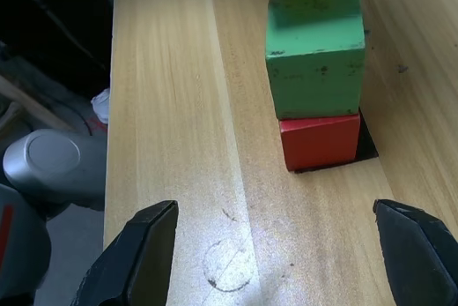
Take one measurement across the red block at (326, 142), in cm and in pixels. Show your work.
Real size ~ 4.0 cm
Edge pixels: (282, 145), (358, 140)
Size in the image = sqrt((358 - 282)**2 + (145 - 140)**2) = 76 px
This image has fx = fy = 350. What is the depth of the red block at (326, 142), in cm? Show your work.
Depth = focal length * real size / size in the image = 350 * 4.0 / 76 = 18.4 cm
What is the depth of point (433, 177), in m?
0.188
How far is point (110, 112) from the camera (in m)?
0.264
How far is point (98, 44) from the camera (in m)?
1.168
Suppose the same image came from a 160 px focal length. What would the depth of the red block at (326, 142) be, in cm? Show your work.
Depth = focal length * real size / size in the image = 160 * 4.0 / 76 = 8.4 cm
